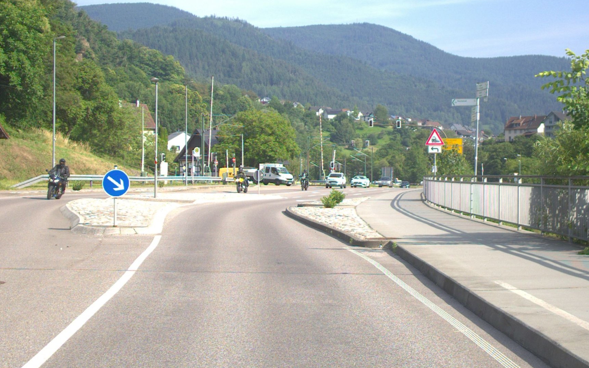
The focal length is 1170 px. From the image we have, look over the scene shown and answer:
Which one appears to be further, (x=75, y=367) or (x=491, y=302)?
(x=491, y=302)

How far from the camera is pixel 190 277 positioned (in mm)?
15881

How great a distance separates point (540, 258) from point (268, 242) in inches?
292

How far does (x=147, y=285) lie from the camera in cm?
1477

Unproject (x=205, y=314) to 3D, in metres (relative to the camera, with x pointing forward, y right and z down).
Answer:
(12.01, -0.91, 1.33)

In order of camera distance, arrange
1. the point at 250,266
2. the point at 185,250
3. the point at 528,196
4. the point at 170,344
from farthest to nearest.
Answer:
the point at 528,196
the point at 185,250
the point at 250,266
the point at 170,344

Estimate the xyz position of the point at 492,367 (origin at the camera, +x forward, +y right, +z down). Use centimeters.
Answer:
(901, 152, 140)

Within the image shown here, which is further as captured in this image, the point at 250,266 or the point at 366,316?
the point at 250,266

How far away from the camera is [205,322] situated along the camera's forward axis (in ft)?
37.2

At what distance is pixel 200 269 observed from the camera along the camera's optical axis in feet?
56.1

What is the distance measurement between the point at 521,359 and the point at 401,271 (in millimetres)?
7916

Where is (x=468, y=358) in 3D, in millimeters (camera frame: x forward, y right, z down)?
(9470, 1406, 1394)

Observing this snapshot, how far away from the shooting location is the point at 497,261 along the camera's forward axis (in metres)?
17.1

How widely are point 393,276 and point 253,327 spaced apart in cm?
599

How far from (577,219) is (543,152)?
7.03ft

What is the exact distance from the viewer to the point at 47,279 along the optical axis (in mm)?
15118

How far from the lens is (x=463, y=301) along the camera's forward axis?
13.7 m

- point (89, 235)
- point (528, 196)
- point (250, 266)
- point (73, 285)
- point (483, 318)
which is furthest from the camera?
point (528, 196)

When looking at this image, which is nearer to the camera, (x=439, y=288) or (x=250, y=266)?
(x=439, y=288)

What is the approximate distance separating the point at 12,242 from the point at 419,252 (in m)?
7.61

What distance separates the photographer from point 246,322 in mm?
11310

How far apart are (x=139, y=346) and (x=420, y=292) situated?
5683mm

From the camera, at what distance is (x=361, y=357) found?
31.0 ft
